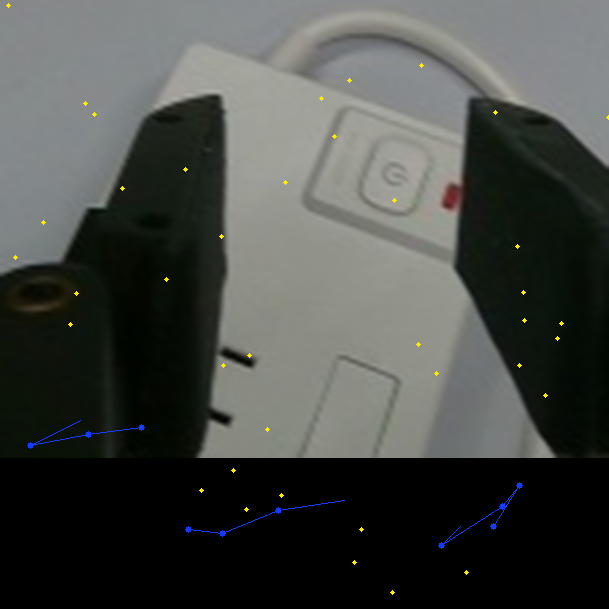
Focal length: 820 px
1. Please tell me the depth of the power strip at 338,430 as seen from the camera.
Roughly 17.2 cm.
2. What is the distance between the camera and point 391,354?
Roughly 17.9 cm.
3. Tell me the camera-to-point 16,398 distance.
Roughly 6.1 cm.
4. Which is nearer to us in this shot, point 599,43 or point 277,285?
Point 277,285.
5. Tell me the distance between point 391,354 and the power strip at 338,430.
Roughly 2.0 cm.
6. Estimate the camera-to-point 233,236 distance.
Roughly 18.7 cm.
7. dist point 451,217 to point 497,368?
Roughly 4.2 cm.
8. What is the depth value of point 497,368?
Roughly 20.5 cm.
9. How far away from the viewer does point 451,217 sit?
Roughly 18.9 cm.
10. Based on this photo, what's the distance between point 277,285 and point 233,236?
Roughly 1.5 cm.
